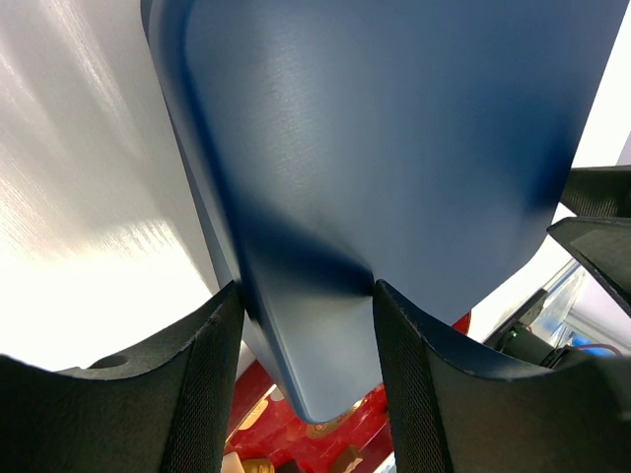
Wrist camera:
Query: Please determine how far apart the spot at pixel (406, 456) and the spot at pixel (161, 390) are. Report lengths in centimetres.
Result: 6.1
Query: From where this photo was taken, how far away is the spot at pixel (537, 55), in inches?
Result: 5.7
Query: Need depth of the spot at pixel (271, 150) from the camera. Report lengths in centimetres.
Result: 9.7
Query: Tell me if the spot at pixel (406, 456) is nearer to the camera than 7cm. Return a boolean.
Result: false
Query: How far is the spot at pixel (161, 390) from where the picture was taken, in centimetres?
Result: 6.2
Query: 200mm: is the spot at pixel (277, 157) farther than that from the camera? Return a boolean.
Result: false
